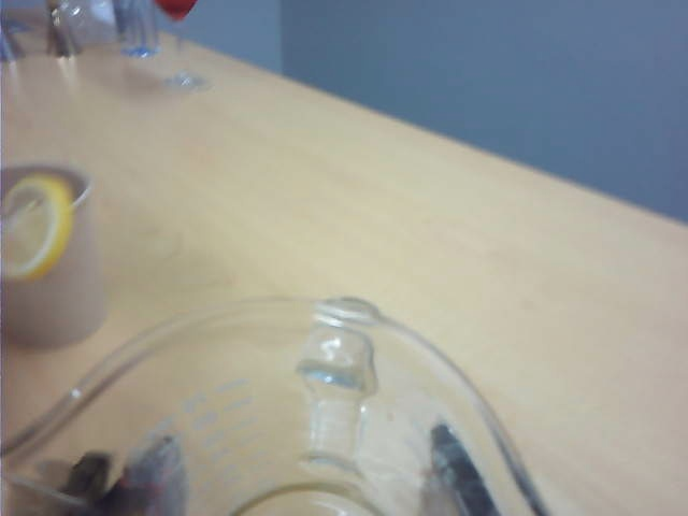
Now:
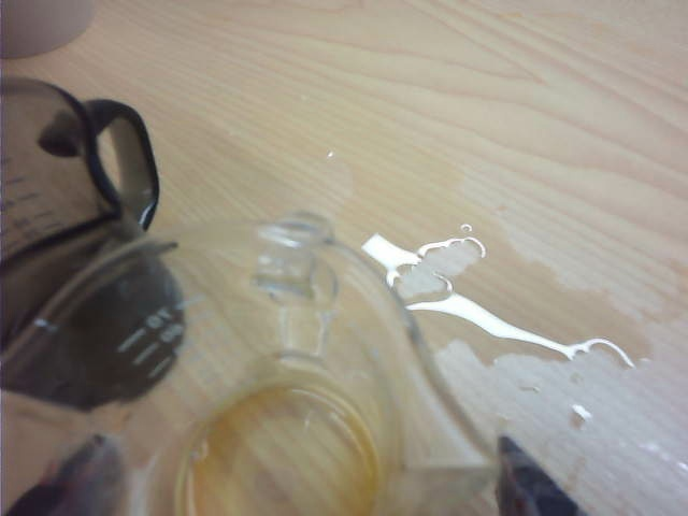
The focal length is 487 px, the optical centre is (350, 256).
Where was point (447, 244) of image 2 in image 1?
out of view
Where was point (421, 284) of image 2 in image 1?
out of view
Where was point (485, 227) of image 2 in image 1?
out of view
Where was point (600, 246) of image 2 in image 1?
out of view
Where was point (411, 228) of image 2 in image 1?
out of view
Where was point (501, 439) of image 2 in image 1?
out of view
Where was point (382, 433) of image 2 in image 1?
out of view
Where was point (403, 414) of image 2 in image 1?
out of view
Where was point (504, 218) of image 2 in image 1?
out of view
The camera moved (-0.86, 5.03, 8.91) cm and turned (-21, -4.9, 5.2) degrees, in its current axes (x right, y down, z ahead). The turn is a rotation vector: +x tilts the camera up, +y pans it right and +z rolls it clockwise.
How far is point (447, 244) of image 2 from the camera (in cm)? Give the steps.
Match in image 1: out of view, so can't triangulate
Estimated depth: about 14.8 cm
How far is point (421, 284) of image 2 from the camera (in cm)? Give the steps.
Match in image 1: out of view, so can't triangulate
Estimated depth: about 14.1 cm
